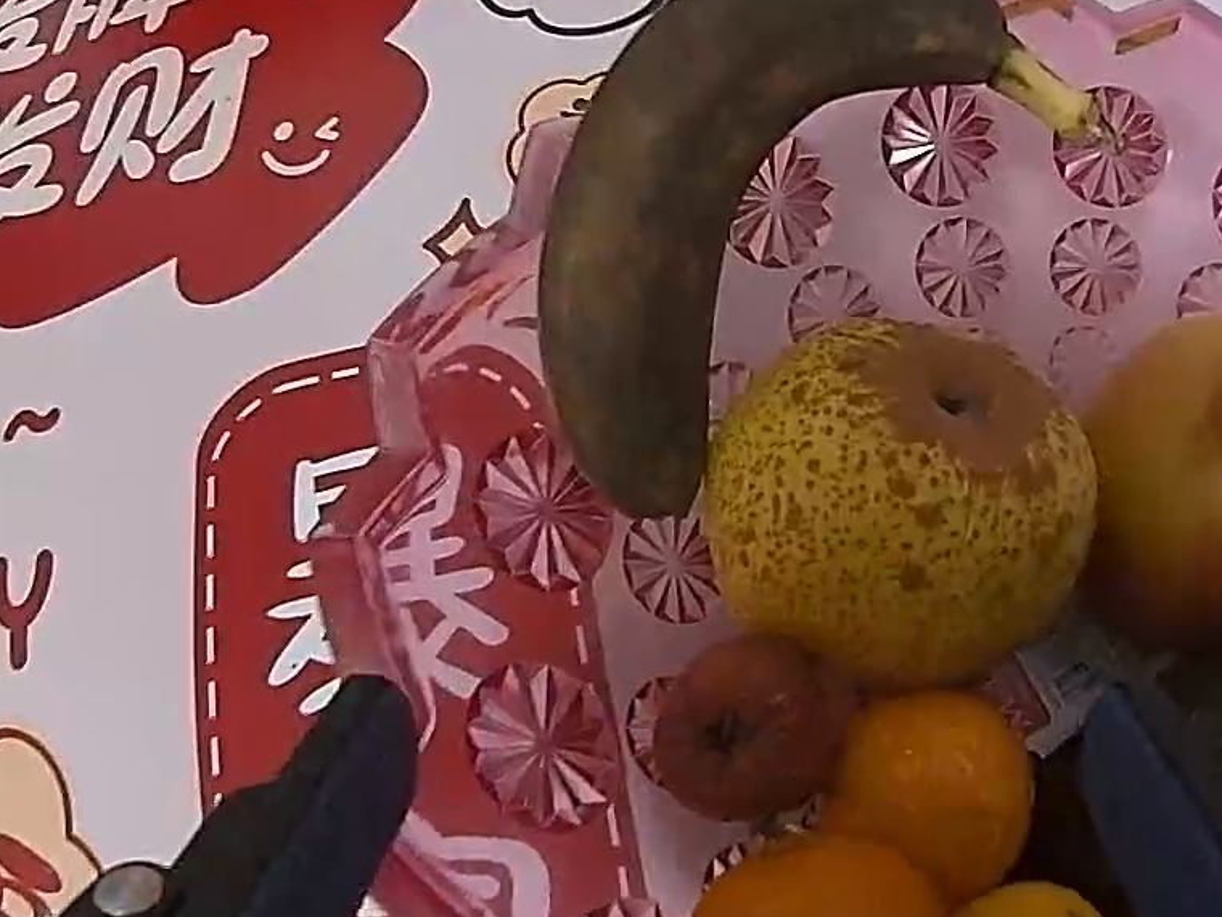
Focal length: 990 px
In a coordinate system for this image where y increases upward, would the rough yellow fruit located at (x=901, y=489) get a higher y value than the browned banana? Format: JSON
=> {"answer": "no"}
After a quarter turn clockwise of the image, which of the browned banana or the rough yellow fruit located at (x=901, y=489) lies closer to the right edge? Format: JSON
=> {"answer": "the browned banana"}
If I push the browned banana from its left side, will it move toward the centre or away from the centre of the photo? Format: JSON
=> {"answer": "away from the centre"}
